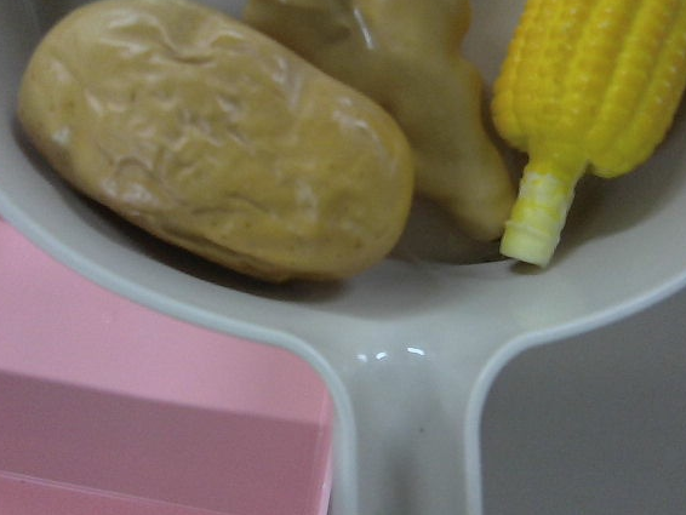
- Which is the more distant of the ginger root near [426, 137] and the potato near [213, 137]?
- the ginger root
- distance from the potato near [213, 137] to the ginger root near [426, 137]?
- 62 millimetres
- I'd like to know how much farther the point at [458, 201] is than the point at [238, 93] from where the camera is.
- 37 millimetres
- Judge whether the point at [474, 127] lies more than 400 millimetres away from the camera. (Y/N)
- N
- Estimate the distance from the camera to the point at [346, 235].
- 130 millimetres
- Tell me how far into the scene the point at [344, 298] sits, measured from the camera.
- 140 millimetres
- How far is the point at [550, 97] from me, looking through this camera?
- 144 millimetres
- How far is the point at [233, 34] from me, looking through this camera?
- 123 millimetres
